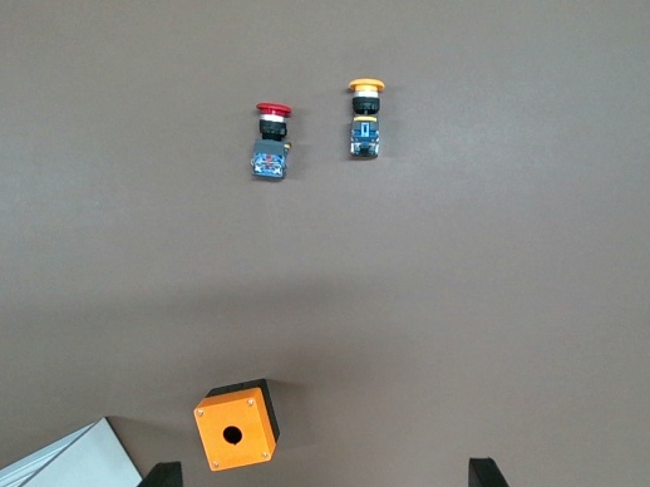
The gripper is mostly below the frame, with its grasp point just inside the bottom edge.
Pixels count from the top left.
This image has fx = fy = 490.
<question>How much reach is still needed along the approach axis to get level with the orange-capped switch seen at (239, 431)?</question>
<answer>14.8 inches</answer>
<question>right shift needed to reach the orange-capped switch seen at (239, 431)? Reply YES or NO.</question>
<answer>NO</answer>
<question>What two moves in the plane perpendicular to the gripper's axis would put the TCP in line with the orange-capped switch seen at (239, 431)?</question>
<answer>left 4.8 inches, down 5.7 inches</answer>
